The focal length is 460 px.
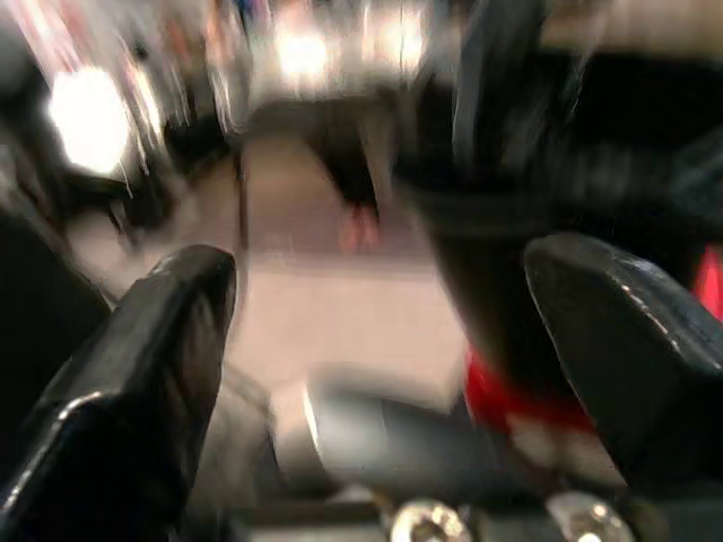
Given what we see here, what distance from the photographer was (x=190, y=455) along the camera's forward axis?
0.233ft

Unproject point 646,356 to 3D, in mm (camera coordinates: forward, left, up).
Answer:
(67, -42, -13)

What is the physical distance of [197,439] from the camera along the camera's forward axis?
74 millimetres

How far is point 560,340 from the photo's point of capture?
0.09 meters

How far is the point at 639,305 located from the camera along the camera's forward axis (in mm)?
68

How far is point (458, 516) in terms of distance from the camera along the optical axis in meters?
0.06

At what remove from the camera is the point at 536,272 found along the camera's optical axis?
0.326 ft

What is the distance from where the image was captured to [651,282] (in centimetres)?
7.1

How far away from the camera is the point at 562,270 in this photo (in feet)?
0.29

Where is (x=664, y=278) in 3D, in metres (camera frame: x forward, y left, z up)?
(0.073, -0.049, -0.002)

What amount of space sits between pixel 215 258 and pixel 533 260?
0.07 meters

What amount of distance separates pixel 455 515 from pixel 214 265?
0.06 meters

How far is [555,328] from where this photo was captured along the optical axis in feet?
0.31

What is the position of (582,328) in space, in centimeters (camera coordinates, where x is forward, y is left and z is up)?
(8.4, -4.1, -1.1)
